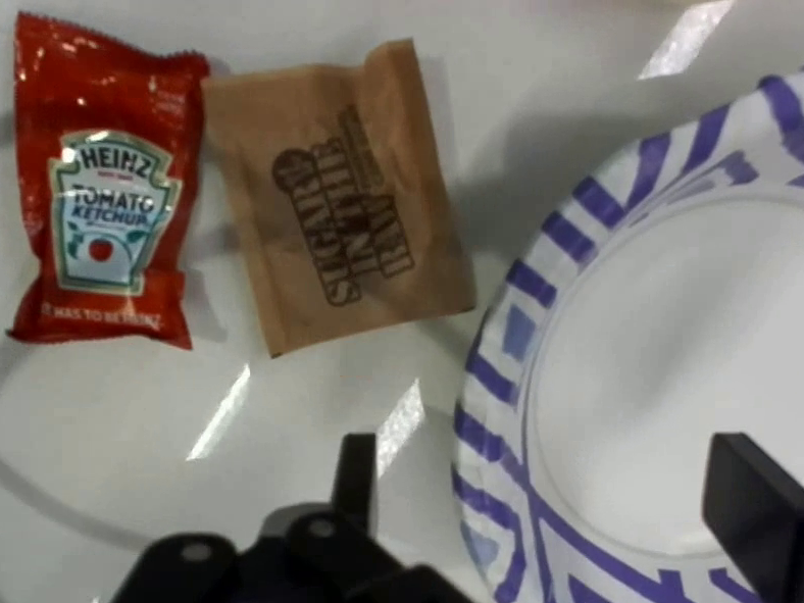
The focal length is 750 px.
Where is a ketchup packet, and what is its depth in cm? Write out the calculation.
Pixel: (110, 194)
Opposite edges: (92, 339), (114, 38)
Apparent span = √((114 - 92)² + (339 - 38)²) = 302 px
Physical span ≈ 6.4 cm
Depth = focal length × physical span / apparent span = 750 × 6.4 / 302 = 15.9 cm
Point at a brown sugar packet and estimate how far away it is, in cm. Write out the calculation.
Pixel: (339, 199)
Opposite edges: (304, 66), (372, 330)
Apparent span = √((372 - 304)² + (330 - 66)²) = 273 px
Physical span ≈ 6.0 cm
Depth = focal length × physical span / apparent span = 750 × 6.0 / 273 = 16.5 cm
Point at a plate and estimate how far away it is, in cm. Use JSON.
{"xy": [722, 367], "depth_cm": 20.2}
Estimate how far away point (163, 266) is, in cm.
16.9
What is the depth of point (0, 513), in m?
0.192
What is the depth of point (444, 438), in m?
0.200
